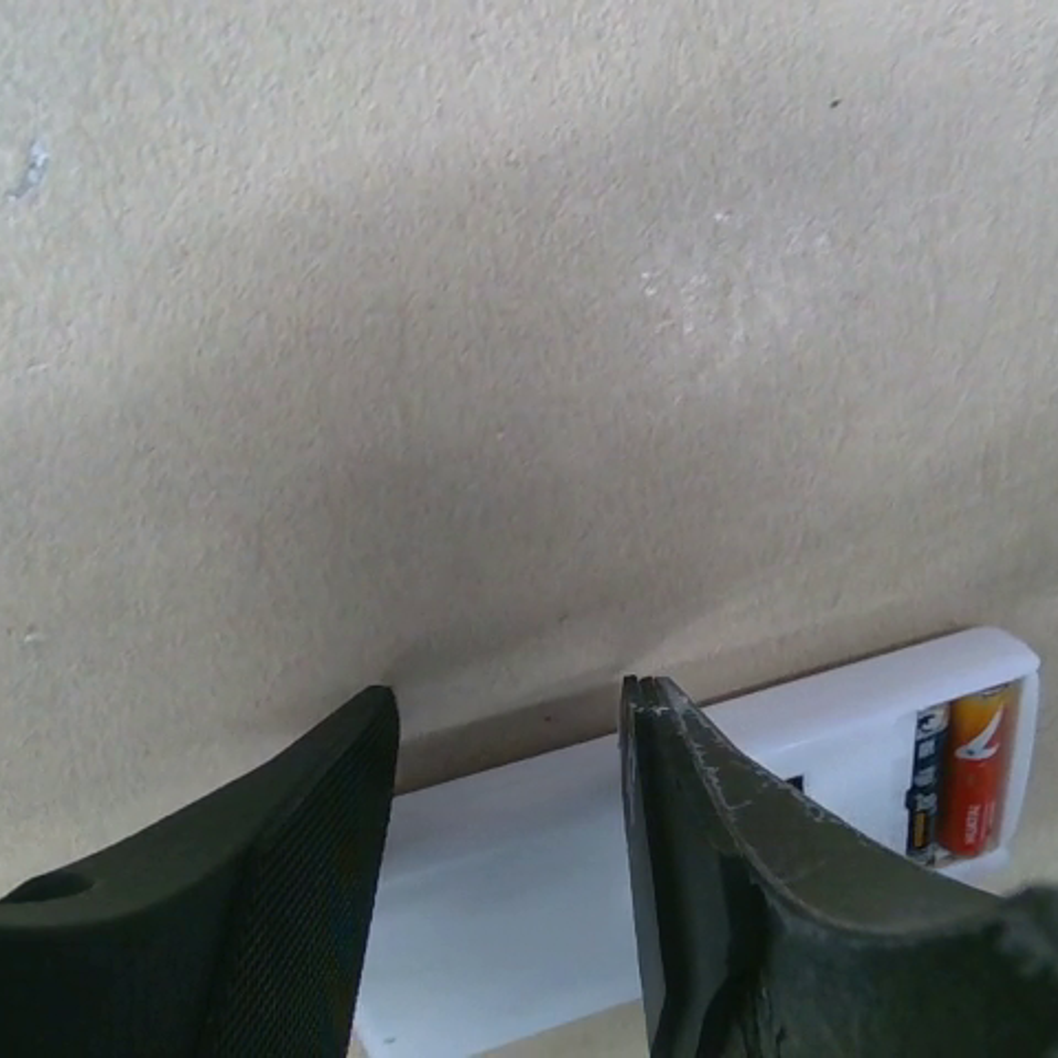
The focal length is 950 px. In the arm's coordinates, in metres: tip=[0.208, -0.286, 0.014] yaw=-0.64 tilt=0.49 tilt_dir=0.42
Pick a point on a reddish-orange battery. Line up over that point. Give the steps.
Reddish-orange battery: pixel (979, 728)
Spot straight below the gripper: (510, 669)
Offset right in the picture: about 0.083 m
Offset up in the picture: about -0.016 m
Picture right, in the arm's axes = (cos(yaw), sin(yaw)) = (cos(-0.64), sin(-0.64)) = (0.802, -0.597)
Picture up, in the arm's axes = (-sin(yaw), cos(yaw)) = (0.597, 0.802)
Move = offset right * picture right + offset up * picture up = 0.083 * (0.802, -0.597) + (-0.016) * (0.597, 0.802) = (0.057, -0.062) m
New position = tip + move = (0.208, -0.286) + (0.057, -0.062) = (0.265, -0.348) m
Distance to move = sqrt(0.057^2 + (-0.062)^2) = 0.084 m
Lined up before the move (within 0.02 m)? 0.084 >= 0.02, so no
